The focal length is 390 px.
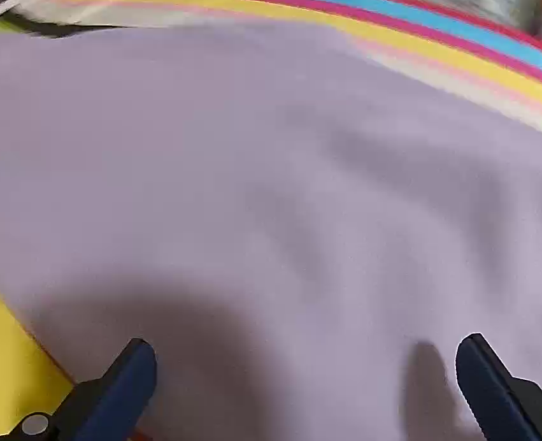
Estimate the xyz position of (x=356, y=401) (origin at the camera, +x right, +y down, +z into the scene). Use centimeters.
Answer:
(2.6, 5.8, 11.4)

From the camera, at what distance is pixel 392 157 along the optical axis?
7.48 inches

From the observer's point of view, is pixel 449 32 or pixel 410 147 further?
pixel 449 32

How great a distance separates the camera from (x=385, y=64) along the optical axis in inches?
11.81

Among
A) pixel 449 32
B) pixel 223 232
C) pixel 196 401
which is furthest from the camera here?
pixel 449 32

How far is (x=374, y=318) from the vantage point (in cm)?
13.3

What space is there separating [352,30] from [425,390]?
33.8 cm

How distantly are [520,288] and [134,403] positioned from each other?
0.472 ft

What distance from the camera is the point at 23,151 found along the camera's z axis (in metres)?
0.221

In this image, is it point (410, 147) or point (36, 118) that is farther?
point (36, 118)

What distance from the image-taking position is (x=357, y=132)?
205 millimetres

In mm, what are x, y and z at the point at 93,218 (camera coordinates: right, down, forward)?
(-86, -1, 177)

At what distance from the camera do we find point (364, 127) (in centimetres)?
20.8

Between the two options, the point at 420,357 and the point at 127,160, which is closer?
the point at 420,357

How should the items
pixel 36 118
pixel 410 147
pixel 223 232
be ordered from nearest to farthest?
pixel 223 232 → pixel 410 147 → pixel 36 118

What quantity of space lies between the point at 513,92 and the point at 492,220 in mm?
194

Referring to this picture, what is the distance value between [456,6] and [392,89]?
1039 mm

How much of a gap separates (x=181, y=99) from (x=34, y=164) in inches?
3.99

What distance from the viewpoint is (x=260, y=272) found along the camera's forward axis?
0.493ft

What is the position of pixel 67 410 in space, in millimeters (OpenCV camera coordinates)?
(-48, 42, 74)

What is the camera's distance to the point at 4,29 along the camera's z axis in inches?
17.73

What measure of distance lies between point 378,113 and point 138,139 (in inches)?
5.44

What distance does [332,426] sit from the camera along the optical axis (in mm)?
110
